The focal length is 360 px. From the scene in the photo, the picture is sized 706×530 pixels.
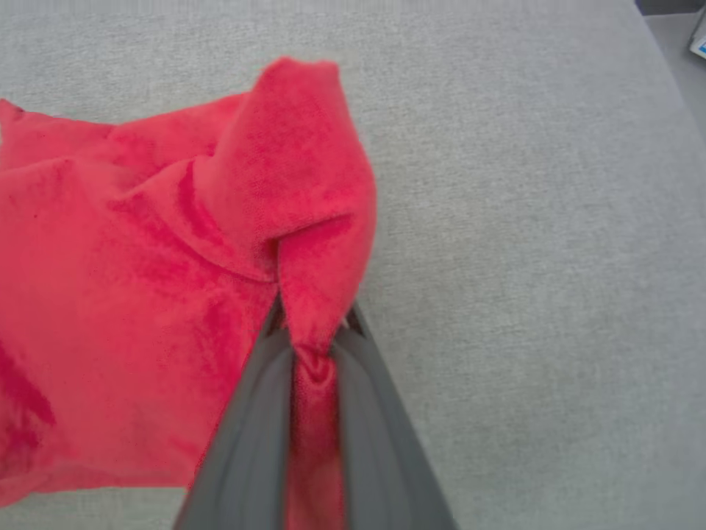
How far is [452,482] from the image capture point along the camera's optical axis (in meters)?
0.167

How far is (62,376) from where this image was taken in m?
0.131

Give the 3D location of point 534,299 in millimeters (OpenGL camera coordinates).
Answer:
(89, -17, -187)

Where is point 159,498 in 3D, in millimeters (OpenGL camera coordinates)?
(-90, -109, -155)

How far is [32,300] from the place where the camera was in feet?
0.420

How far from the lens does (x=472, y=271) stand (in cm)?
18.6

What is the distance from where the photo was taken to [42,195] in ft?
0.414

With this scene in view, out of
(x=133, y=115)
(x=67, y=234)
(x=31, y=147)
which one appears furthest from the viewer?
(x=133, y=115)

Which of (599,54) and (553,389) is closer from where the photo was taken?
(553,389)

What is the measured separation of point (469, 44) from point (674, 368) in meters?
0.203

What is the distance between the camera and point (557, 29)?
8.98 inches

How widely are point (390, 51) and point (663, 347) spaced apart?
21.2cm

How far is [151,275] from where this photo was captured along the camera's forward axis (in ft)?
0.410

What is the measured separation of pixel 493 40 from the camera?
0.721ft

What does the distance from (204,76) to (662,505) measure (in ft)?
1.048

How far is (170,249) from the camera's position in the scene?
0.126m

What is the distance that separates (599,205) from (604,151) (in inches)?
1.32

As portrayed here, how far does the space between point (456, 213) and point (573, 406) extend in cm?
10.7

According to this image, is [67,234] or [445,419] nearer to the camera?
[67,234]

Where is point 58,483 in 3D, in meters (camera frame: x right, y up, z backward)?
(-0.133, -0.100, -0.143)

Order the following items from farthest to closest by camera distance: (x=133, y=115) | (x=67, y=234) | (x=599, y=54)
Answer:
(x=599, y=54)
(x=133, y=115)
(x=67, y=234)

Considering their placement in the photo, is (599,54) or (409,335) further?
(599,54)
